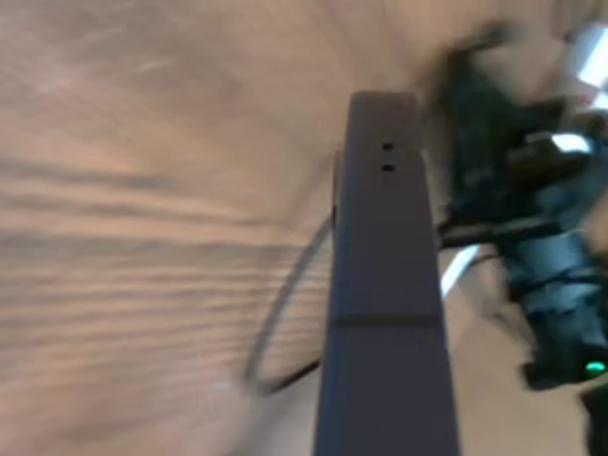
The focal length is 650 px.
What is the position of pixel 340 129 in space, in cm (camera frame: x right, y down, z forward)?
(1.8, -4.6, 30.9)

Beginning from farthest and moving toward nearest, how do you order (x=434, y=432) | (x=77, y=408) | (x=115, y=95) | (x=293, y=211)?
(x=293, y=211)
(x=77, y=408)
(x=115, y=95)
(x=434, y=432)

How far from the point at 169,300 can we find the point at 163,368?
43 mm

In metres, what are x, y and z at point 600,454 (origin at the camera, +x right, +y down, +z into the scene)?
(0.165, 0.126, 0.339)

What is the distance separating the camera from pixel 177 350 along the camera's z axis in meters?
0.302

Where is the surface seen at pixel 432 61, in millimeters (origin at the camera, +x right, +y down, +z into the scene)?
(68, -88, 344)

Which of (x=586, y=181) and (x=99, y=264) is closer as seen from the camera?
(x=99, y=264)

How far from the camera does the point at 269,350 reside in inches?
15.25

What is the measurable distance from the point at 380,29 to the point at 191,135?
105 mm

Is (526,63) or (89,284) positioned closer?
(89,284)

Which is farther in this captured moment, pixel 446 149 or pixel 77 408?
pixel 446 149

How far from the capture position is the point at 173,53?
205mm

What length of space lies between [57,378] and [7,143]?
104 mm

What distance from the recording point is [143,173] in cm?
22.3

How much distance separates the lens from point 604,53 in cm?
53.4

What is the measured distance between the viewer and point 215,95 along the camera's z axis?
0.229m

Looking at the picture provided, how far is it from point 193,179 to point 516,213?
0.592 feet

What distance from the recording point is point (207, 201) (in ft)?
0.850

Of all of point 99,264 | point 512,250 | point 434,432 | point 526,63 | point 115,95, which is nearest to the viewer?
point 434,432

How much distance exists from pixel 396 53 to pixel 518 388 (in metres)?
0.715

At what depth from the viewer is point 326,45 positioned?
262 millimetres

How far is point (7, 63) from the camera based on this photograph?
0.547 ft

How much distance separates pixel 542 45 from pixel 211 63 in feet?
1.105
